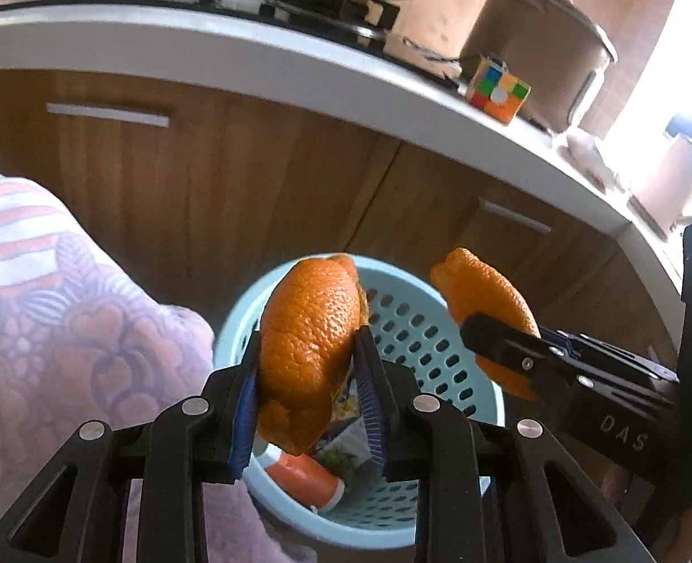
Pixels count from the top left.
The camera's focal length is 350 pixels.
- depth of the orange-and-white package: 32.6 cm
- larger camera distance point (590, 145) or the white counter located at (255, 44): point (590, 145)
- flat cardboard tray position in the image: no flat cardboard tray in view
